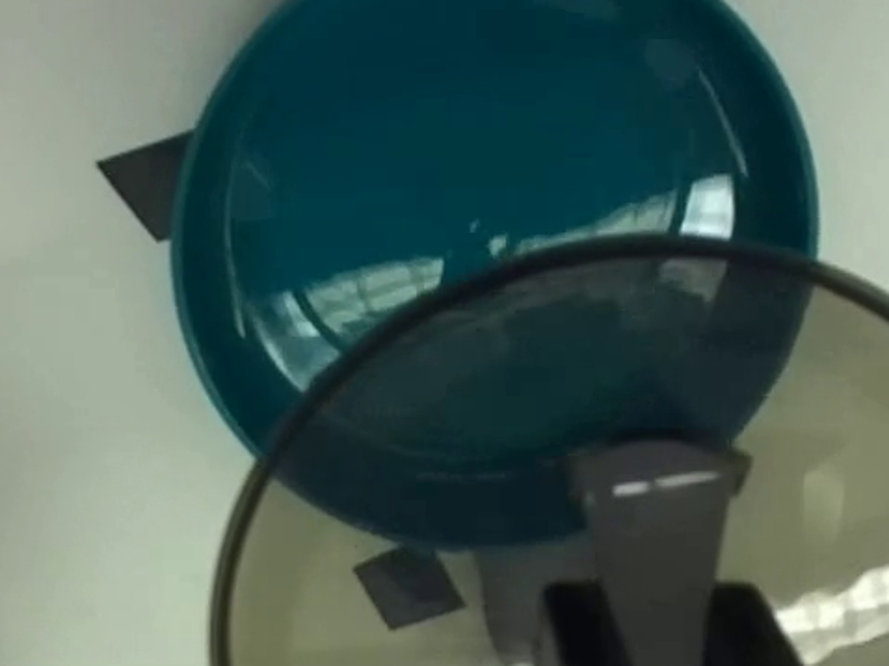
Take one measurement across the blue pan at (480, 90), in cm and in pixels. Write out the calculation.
Actual size ≈ 10.6 cm
Edges: (174, 249), (755, 40)
Size in pixels = √((755 − 174)² + (249 − 40)²) = 617 px
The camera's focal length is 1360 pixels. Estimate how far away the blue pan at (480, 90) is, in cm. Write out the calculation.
Distance = focal length × actual size / size in pixels = 1360 × 10.6 / 617 = 23.4 cm
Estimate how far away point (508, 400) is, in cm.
18.0
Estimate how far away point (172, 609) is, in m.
0.30
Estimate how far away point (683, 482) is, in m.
0.17
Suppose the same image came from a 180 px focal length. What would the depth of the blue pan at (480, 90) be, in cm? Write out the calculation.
Distance = focal length × actual size / size in pixels = 180 × 10.6 / 617 = 3.1 cm
